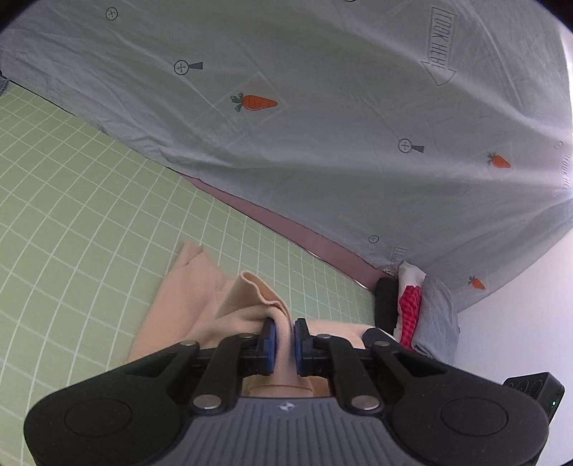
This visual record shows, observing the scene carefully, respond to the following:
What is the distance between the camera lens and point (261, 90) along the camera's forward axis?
1.178 ft

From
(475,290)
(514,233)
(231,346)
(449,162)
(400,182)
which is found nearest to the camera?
(231,346)

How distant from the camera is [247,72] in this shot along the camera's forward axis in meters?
0.335

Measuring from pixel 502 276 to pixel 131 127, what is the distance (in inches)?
40.76

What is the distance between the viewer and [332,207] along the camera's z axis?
56.0 centimetres

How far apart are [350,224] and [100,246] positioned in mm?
505

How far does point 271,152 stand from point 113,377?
44.0cm

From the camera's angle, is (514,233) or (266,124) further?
(514,233)

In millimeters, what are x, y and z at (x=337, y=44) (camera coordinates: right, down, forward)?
(74, -310, 285)

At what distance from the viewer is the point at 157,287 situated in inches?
12.42

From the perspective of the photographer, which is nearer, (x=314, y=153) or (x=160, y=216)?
(x=160, y=216)

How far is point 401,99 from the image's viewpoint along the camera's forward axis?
0.345 metres

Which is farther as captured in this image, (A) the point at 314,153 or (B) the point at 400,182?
(B) the point at 400,182

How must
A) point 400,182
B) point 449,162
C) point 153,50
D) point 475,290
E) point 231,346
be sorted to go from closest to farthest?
1. point 231,346
2. point 153,50
3. point 449,162
4. point 400,182
5. point 475,290

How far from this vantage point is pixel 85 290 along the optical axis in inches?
9.50

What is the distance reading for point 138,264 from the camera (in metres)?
0.312

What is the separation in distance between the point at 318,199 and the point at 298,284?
0.180m

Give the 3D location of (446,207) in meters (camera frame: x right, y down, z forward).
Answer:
(0.367, -0.123, 0.524)

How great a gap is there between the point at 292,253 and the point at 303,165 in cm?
19.4

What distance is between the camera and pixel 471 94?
0.302 meters

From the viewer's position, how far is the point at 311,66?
32.2cm

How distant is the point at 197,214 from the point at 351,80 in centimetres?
33.6

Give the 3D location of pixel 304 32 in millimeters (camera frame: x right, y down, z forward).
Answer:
(26, -322, 273)
